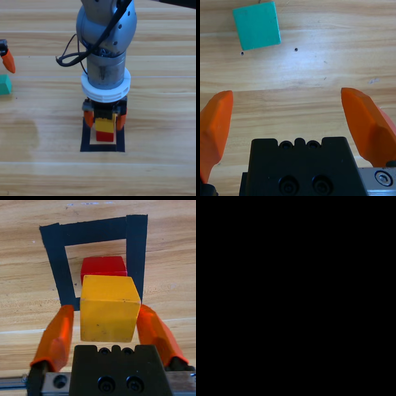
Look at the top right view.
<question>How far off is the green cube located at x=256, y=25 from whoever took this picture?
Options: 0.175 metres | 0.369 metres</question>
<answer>0.175 metres</answer>
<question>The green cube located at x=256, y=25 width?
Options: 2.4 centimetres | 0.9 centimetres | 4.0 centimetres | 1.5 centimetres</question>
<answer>4.0 centimetres</answer>
